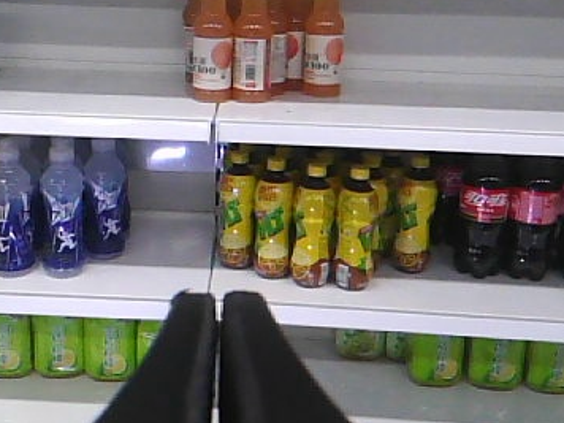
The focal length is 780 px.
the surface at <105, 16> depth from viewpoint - 1.404 meters
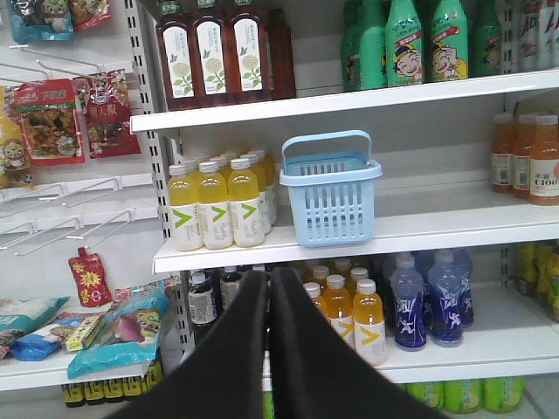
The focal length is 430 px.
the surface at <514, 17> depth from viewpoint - 1.074 meters
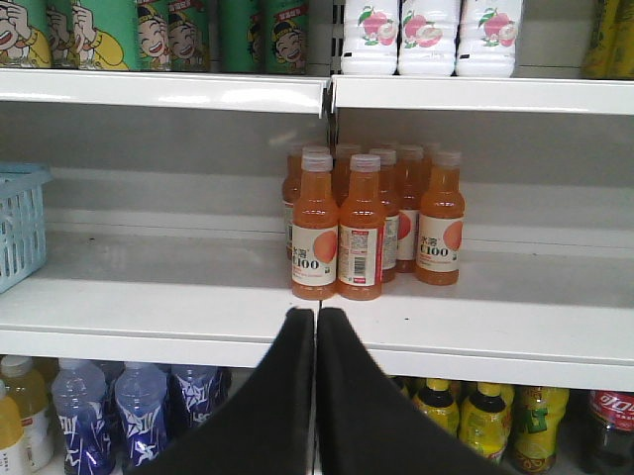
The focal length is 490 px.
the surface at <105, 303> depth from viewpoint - 0.646 meters
